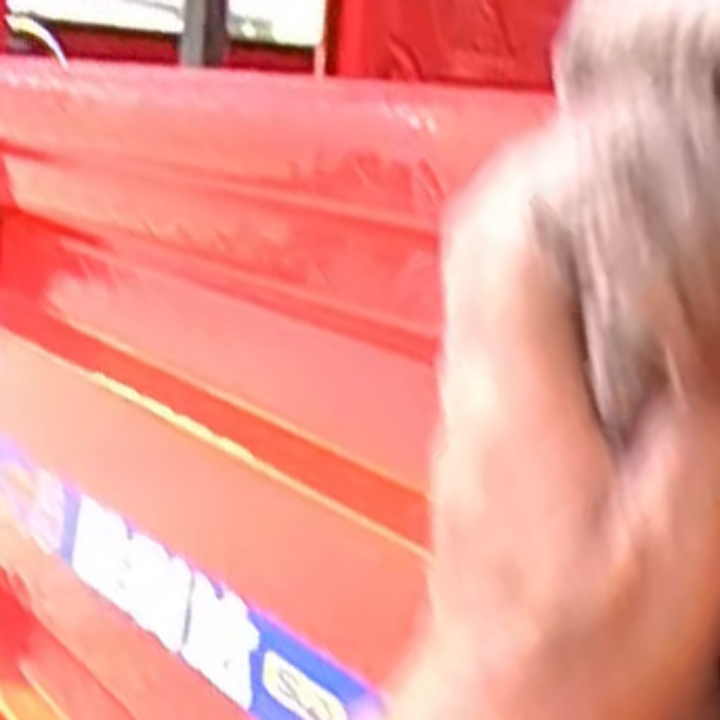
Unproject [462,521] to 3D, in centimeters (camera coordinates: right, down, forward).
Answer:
(2.2, 3.4, 33.8)

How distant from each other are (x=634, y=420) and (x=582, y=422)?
0.012 metres

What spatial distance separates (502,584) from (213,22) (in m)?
0.923

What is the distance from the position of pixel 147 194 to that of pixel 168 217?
0.025m

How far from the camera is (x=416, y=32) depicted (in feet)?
3.894

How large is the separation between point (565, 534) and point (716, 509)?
32mm

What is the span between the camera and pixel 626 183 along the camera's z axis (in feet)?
0.989

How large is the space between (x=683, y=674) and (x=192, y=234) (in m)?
0.843

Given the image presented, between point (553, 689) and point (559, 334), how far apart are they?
2.82 inches

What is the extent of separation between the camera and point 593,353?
0.321 meters

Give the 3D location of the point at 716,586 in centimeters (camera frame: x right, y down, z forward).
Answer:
(7.4, 4.7, 32.8)

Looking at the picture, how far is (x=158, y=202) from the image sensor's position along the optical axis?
3.588 ft

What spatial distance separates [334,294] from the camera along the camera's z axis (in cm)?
128.5

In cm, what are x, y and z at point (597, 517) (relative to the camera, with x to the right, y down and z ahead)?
(4.8, 3.2, 32.1)

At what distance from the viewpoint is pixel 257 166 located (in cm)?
121.8

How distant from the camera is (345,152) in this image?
4.184 ft

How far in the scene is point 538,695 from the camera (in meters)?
0.323

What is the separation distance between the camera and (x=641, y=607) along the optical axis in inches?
12.65
